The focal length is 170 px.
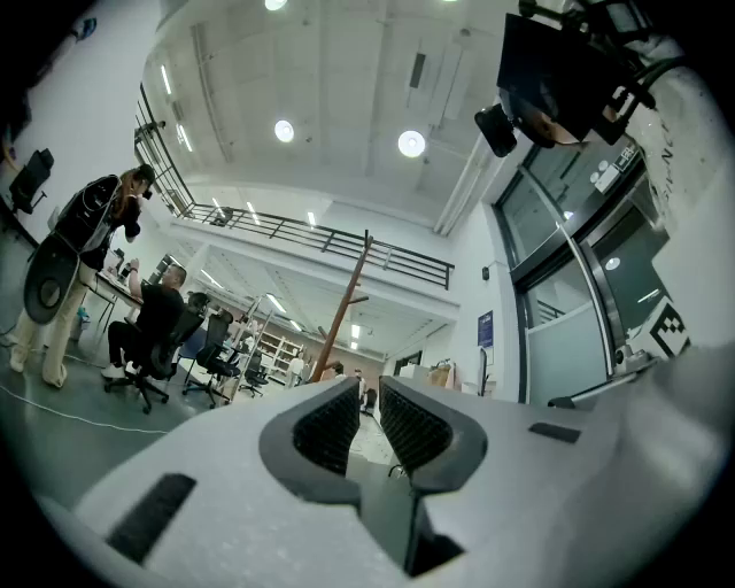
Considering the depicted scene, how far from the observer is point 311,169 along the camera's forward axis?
4.496 metres

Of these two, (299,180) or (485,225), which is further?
(299,180)

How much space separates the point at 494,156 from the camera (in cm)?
239.3

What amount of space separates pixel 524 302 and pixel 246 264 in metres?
5.773

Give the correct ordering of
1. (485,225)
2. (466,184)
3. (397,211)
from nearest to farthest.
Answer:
1. (485,225)
2. (466,184)
3. (397,211)

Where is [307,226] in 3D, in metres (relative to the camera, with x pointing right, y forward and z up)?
(-1.459, 3.871, 1.581)

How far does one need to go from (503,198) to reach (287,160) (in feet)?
19.414

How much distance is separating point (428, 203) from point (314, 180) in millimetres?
3409

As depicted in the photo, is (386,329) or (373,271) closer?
(373,271)

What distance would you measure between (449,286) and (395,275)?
4.474ft

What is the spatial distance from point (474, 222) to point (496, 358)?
108.38 inches

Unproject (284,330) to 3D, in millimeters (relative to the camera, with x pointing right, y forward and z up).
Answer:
(-3630, 6978, -1619)

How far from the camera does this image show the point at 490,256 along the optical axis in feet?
7.555

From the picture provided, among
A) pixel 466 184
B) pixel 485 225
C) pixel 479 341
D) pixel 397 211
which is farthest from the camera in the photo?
pixel 397 211

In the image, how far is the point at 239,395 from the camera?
3.107m

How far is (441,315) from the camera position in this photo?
2898mm

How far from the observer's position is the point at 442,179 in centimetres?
378.4

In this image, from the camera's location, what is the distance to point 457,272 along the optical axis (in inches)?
133.99

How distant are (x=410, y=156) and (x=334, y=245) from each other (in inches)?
117.22

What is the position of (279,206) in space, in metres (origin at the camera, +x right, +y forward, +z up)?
(-3.020, 5.179, 2.962)

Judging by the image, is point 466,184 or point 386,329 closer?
point 466,184

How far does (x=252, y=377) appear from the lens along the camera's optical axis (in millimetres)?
3764

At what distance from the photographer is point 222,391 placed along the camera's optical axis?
6.931 ft
